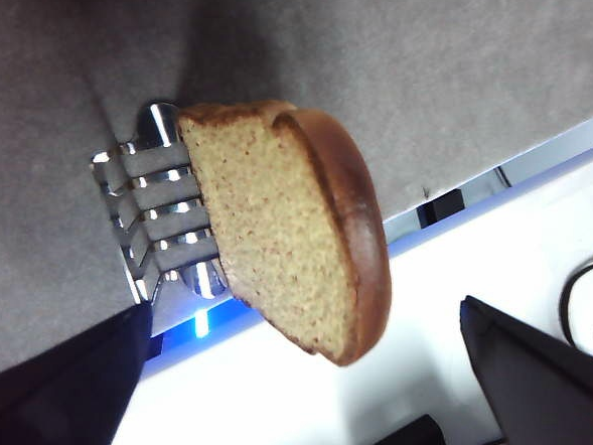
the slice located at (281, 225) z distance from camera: 18.0 cm
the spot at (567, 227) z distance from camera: 35.7 cm
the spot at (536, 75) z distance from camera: 32.2 cm
